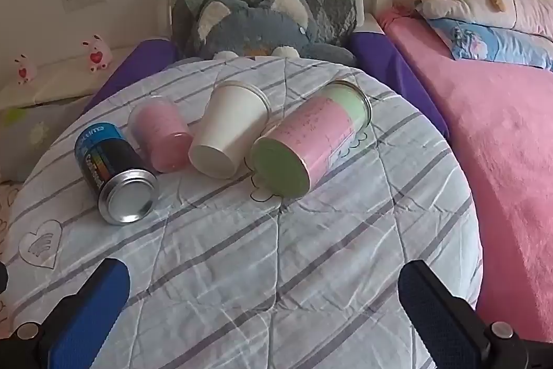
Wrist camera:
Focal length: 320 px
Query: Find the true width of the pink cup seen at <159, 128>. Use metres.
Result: 0.055
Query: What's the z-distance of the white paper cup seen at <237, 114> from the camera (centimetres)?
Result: 33.1
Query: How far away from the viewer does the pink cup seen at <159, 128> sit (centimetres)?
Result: 32.8
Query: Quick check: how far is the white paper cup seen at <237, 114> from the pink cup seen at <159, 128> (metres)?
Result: 0.085
